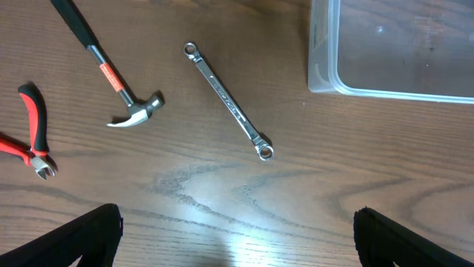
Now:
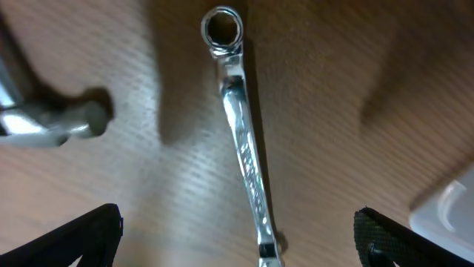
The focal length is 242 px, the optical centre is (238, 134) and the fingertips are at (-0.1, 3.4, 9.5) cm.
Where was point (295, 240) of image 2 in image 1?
[270, 134]
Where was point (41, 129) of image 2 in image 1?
[142, 111]
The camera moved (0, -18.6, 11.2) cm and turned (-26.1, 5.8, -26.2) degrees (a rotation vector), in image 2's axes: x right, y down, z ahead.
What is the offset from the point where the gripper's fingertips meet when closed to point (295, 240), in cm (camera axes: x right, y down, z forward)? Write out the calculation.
Match in image 1: (270, 134)
Lens distortion: small
Without the rotation = (270, 134) rotated by (26.1, -5.8, 26.2) degrees = (271, 31)
Disparity in y = 31 - 240 = -209 px
Pixels from centre = 31 - 134 = -103 px
Depth = (focal length * move down - pixels from centre * move ahead) / disparity = (242 * (-18.6) - (-103) * 11.2) / (-209) = (-4501.2 - (-1153.6)) / (-209) = -3347.6 / (-209) = 16.0 cm
Right of the camera = (x - centre x) * depth / focal length = (295 - 238) * 16.0 / 242 = 3.8 cm
Down from the camera = (y - centre y) * depth / focal length = (240 - 134) * 16.0 / 242 = 7.0 cm
From the fingertips = (right, down, depth) - fingertips = (3.8, 7.0, 16.0) - (-0.1, 3.4, 9.5) = (3.9, 3.6, 6.5) cm
Between the fingers? no
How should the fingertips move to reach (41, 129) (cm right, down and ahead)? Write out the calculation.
Match in image 1: (142, 111)
Lens distortion: small
Without the rotation = (142, 111) rotated by (26.1, -5.8, 26.2) degrees = (143, -78)
Disparity in y = -78 - 129 = -207 px
Pixels from centre = -78 - 134 = -212 px
Depth = (focal length * move down - pixels from centre * move ahead) / disparity = (242 * (-18.6) - (-212) * 11.2) / (-207) = (-4501.2 - (-2374.4)) / (-207) = -2126.8 / (-207) = 10.3 cm
Right of the camera = (x - centre x) * depth / focal length = (41 - 238) * 10.3 / 242 = -8.4 cm
Down from the camera = (y - centre y) * depth / focal length = (129 - 134) * 10.3 / 242 = -0.2 cm
From the fingertips = (right, down, depth) - fingertips = (-8.4, -0.2, 10.3) - (-0.1, 3.4, 9.5) = (-8.3, -3.6, 0.8) cm
Between the fingers? no
